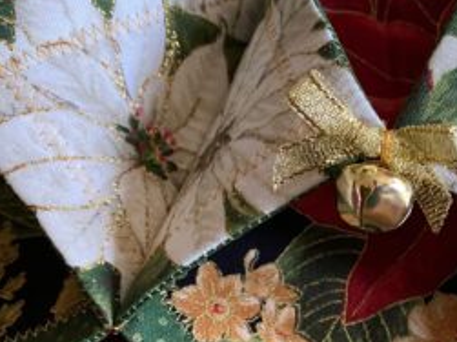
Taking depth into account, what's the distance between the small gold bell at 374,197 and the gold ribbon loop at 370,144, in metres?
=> 0.009 metres
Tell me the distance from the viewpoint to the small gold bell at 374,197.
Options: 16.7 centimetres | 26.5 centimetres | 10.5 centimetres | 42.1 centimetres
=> 26.5 centimetres
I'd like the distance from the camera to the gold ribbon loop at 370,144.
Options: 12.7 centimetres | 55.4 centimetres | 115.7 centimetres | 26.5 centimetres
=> 26.5 centimetres
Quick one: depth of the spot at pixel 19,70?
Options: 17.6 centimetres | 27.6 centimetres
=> 27.6 centimetres
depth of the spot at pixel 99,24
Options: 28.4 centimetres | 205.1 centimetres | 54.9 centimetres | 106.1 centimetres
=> 28.4 centimetres
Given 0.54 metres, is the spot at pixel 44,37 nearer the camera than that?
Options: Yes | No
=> Yes
